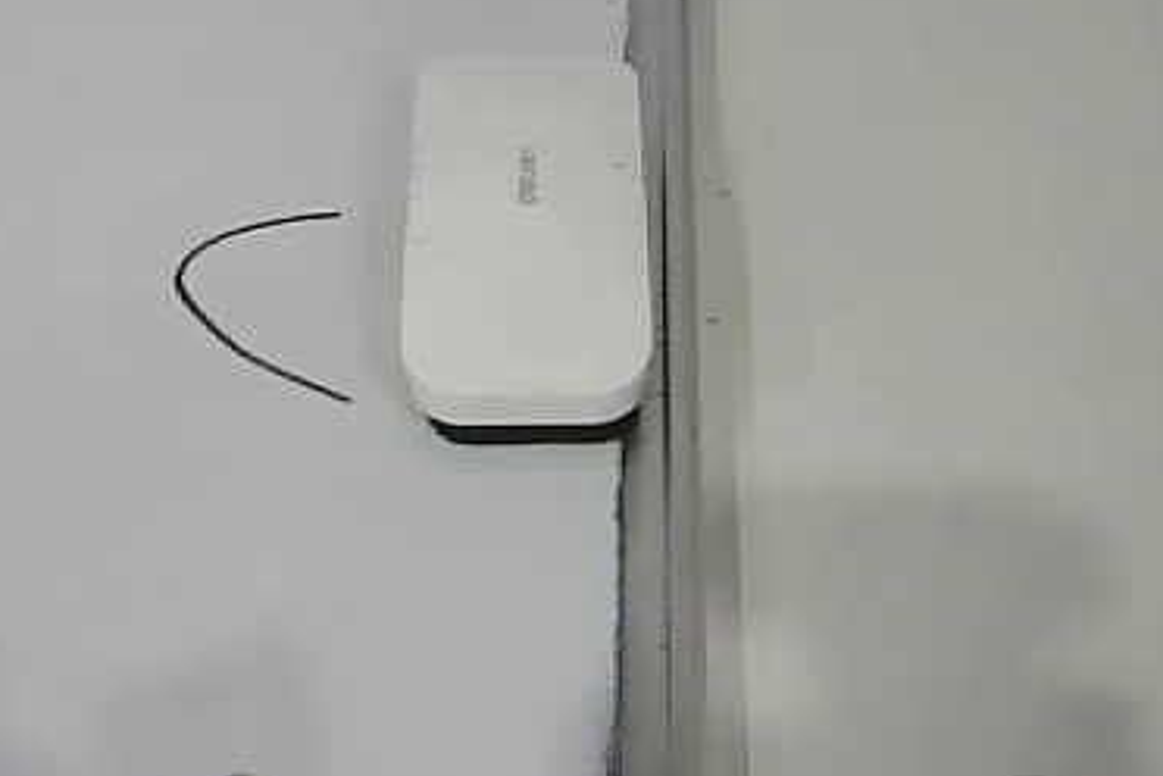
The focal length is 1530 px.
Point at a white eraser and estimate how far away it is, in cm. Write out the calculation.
Pixel: (523, 251)
Endpoints: (407, 242), (645, 242)
Size in pixels = 645 − 407 = 238 px
Real size ≈ 5.9 cm
Depth = focal length × real size ÷ size in pixels = 1530 × 5.9 ÷ 238 = 37.9 cm
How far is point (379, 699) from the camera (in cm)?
34.2
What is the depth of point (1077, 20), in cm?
51.0
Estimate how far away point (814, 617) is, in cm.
37.0
